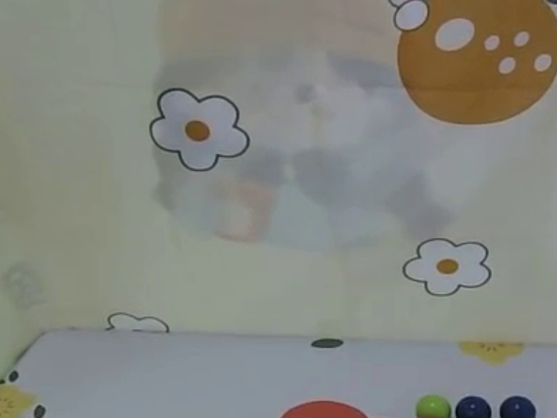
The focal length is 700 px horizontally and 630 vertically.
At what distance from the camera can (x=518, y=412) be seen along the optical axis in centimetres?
63.8

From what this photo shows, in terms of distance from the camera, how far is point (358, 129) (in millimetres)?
637

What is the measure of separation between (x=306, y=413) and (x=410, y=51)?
39.2cm

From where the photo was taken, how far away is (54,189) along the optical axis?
2.459ft

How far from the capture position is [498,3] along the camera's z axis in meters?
0.541

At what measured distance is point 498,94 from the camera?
1.914ft

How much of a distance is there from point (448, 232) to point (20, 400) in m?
0.484

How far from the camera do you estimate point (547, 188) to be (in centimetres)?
63.5

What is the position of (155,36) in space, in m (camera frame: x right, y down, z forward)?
(-0.100, -0.160, 0.624)

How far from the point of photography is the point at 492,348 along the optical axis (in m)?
0.764

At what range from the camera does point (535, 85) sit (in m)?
0.572

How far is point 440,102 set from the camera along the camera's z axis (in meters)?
0.604

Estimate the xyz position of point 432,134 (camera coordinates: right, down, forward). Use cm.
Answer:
(13.9, -7.4, 62.3)

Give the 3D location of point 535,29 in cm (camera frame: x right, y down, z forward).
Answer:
(20.3, -15.7, 54.5)
